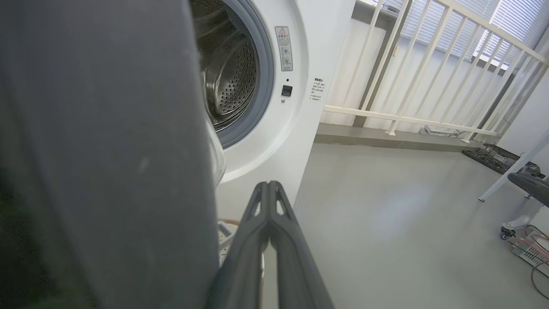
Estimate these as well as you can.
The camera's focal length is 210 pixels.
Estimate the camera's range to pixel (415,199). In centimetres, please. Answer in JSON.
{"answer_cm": 99.9}
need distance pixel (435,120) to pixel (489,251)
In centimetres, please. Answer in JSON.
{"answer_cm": 115.2}
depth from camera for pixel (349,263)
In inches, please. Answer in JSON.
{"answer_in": 24.3}
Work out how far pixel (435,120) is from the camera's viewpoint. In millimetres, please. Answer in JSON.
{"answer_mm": 1637}
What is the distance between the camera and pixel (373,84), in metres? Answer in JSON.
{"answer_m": 1.425}
